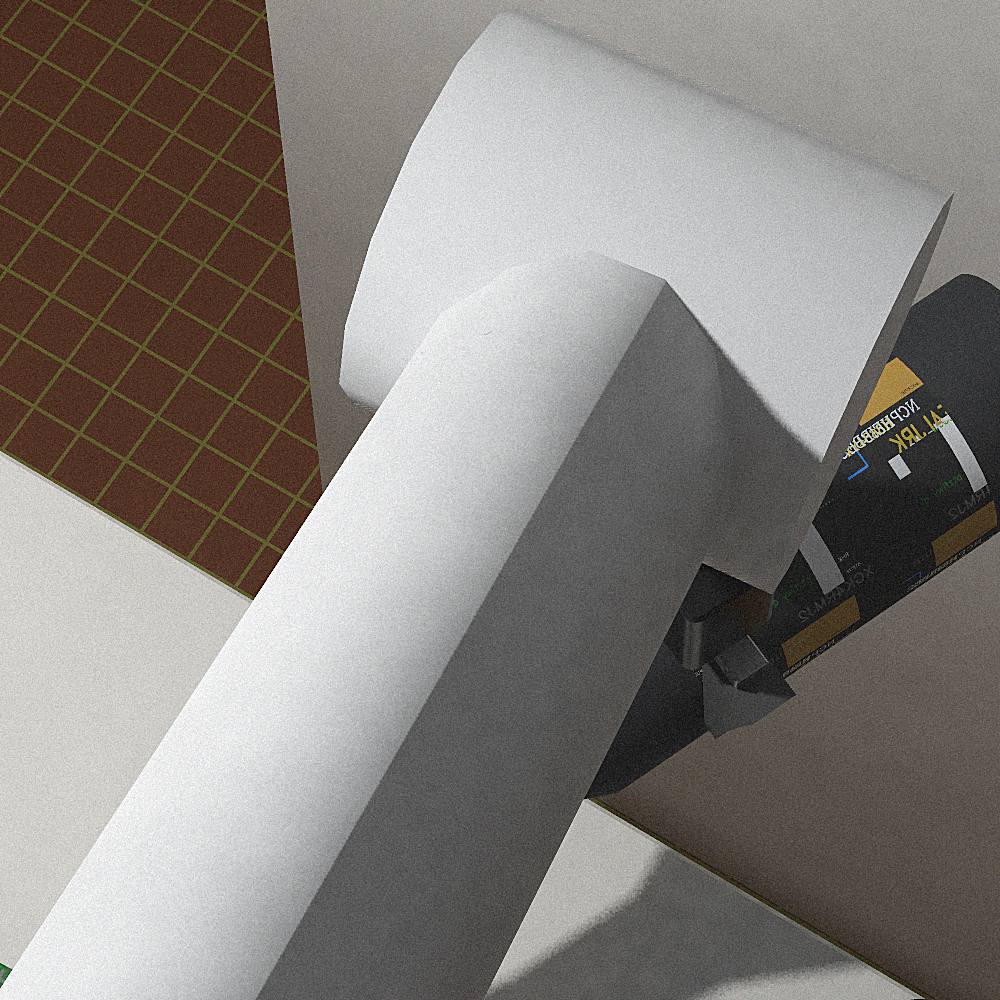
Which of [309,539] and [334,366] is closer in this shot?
[309,539]

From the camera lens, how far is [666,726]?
2.739ft

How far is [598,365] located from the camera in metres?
0.545

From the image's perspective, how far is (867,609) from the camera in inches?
33.60

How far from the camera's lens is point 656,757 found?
844mm

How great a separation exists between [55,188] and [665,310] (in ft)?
4.889

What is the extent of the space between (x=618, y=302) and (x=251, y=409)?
54.69 inches

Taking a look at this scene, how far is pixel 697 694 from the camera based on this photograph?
834 millimetres

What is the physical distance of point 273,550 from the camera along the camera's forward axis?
1.893 m

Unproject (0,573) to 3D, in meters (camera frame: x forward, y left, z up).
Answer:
(1.004, 0.183, -0.027)

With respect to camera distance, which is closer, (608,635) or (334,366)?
(608,635)

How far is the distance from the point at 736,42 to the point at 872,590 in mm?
207

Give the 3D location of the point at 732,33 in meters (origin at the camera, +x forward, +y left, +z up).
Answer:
(0.931, -0.079, 0.159)

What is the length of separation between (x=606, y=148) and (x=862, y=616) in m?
0.316

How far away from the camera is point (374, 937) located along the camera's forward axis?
45.6 cm

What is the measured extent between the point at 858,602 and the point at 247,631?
1.230 feet

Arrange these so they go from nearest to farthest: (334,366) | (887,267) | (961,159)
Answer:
(887,267)
(961,159)
(334,366)

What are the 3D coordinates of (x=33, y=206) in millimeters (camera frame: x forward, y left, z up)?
(1989, 339, 214)

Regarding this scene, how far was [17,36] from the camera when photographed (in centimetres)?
204.1

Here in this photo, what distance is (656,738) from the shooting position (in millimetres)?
836

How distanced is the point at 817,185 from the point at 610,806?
1.284m

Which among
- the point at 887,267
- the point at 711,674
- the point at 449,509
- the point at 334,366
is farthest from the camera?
the point at 334,366
